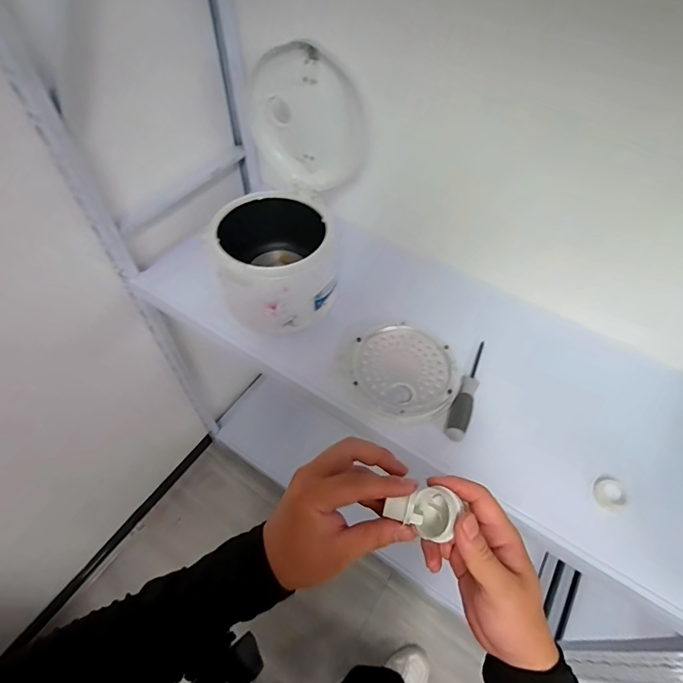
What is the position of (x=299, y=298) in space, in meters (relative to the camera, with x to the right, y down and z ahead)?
(-0.069, -0.070, 0.692)

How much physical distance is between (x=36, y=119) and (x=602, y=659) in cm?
138.1

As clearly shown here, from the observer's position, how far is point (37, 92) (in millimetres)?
598

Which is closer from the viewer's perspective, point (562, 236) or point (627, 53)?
point (627, 53)

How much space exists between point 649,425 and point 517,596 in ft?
2.09

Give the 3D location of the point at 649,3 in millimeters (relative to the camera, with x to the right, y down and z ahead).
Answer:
(453, -498, 623)

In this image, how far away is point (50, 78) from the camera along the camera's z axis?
1.979 feet

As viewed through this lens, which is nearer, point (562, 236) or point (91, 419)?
point (562, 236)

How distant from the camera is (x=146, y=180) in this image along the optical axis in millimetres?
820

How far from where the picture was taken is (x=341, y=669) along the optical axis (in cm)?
133.2

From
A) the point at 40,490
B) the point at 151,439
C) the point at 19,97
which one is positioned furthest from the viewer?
the point at 151,439

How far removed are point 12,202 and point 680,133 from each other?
3.461 ft

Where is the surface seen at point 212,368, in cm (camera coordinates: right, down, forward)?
(-41.3, 8.6, 135.5)

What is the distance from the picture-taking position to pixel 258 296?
2.219 ft

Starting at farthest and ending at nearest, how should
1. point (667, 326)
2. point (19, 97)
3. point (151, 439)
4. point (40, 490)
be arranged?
point (151, 439)
point (40, 490)
point (667, 326)
point (19, 97)

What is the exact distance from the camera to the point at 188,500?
5.332 feet

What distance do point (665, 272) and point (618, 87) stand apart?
32.4 centimetres

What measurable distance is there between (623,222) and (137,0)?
0.89 metres

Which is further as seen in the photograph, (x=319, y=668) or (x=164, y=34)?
(x=319, y=668)

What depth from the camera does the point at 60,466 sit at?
3.664 feet

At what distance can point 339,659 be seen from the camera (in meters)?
1.35

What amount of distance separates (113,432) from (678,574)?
1.28m

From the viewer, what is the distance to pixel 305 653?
54.52 inches
